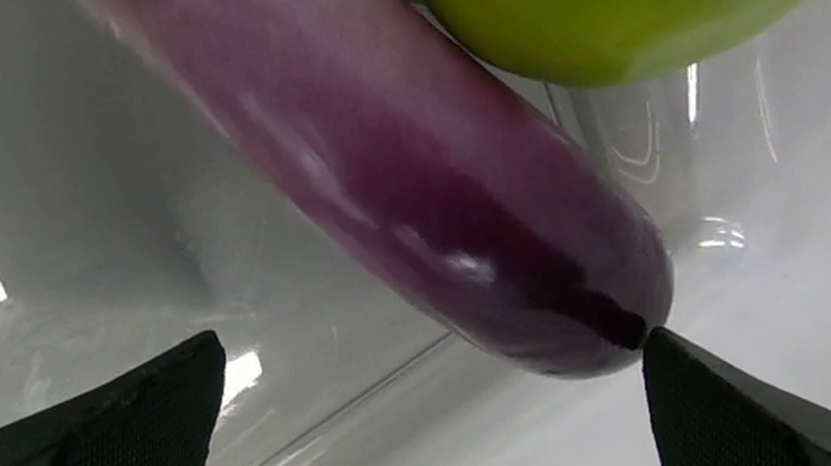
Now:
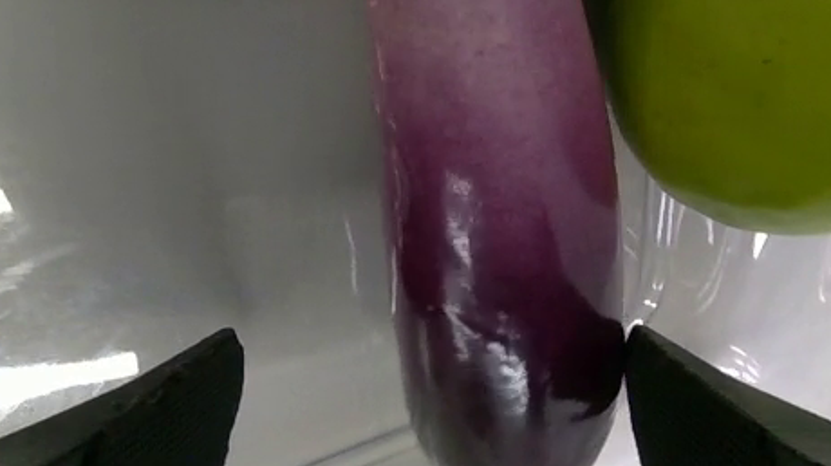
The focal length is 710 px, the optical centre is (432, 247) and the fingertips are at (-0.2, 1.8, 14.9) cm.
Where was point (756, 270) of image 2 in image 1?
[698, 134]
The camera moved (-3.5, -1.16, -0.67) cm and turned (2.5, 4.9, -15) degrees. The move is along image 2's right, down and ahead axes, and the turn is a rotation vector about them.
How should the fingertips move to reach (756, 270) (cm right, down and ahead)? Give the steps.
Same point in image 1: (698, 134)
Lens distortion: small
With the camera's turn undone = (698, 134) rotated by (-2.5, -4.9, 15) degrees = (646, 230)
Shift in x = 646 − 756 = -110 px
Pixels from centre = 646 − 432 = 214 px
Depth = (focal length × move right − pixels from centre × move ahead) / shift = (710 × (-3.5) − 214 × (-0.67)) / (-110) = (-2485 − (-143.38)) / (-110) = -2341.62 / (-110) = 21.3 cm
Right of the camera = (x − centre x) × depth / focal length = (756 − 432) × 21.3 / 710 = 9.7 cm
Down from the camera = (y − centre y) × depth / focal length = (270 − 247) × 21.3 / 710 = 0.7 cm
From the fingertips = (right, down, depth) − fingertips = (9.7, 0.7, 21.3) − (-0.2, 1.8, 14.9) = (9.9, -1.1, 6.4) cm
Between the fingers? no
